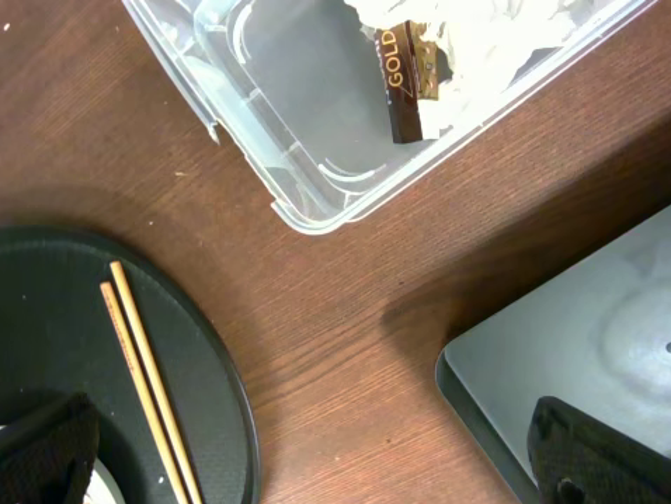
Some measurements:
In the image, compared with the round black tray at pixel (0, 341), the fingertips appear lower.
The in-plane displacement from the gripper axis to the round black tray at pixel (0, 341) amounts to 270 mm to the left and 163 mm down.
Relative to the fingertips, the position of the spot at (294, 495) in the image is lower.
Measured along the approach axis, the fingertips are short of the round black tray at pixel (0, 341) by 250 mm.
